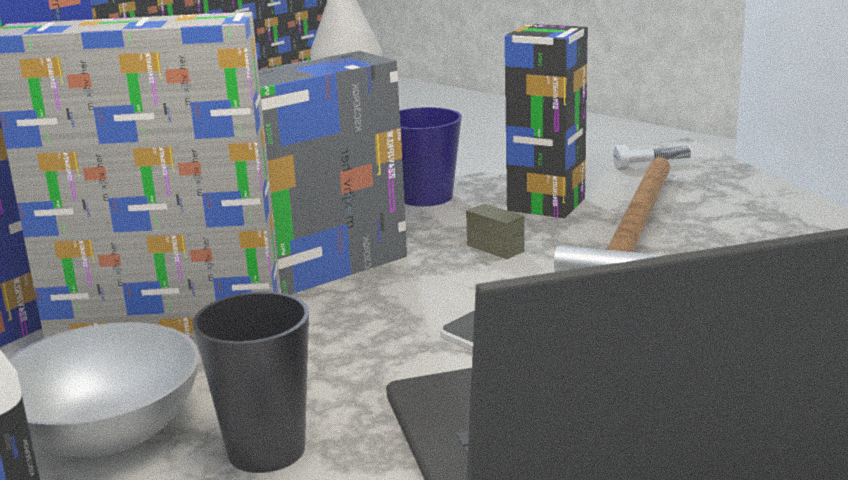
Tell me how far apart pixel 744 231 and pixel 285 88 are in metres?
0.505

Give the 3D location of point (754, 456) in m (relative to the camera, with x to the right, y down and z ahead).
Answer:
(0.201, 0.132, 0.647)

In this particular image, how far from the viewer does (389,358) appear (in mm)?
890

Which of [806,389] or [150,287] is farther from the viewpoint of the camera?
[150,287]

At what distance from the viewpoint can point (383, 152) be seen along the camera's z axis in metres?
1.033

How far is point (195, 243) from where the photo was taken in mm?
873

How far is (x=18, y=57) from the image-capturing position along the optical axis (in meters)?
0.809

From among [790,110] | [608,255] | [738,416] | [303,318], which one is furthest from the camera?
[790,110]

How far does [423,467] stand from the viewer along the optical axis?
72.3 centimetres

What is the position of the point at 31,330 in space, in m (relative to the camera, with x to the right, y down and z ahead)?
(-0.355, 0.082, 0.961)

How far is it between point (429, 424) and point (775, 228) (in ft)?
1.724

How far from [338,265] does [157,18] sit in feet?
1.010

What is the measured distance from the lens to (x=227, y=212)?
864 mm

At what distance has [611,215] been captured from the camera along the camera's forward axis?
46.16 inches

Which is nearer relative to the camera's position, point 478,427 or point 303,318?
point 478,427

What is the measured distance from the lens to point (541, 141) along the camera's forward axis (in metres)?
1.148
